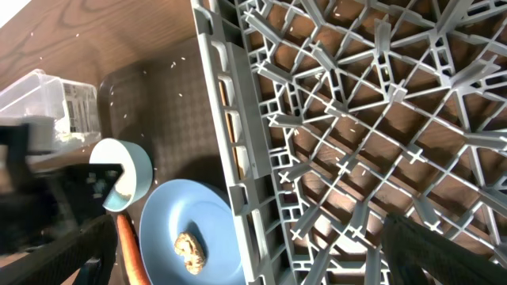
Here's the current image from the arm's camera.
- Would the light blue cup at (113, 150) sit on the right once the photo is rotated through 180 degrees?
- yes
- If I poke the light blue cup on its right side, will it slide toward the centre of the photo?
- no
